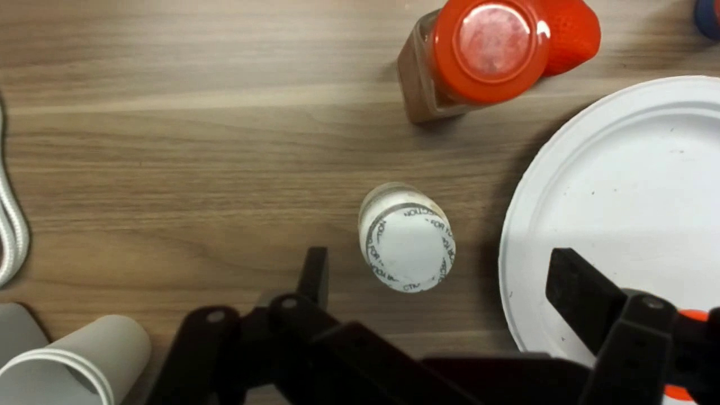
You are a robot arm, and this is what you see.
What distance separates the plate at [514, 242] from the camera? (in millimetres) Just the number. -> 251
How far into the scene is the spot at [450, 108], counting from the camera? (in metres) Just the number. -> 0.179
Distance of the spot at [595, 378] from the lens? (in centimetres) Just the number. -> 7.8
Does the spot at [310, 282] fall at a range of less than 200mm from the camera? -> yes
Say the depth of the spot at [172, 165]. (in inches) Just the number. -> 10.2
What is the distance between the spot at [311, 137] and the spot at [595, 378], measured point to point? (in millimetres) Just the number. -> 209
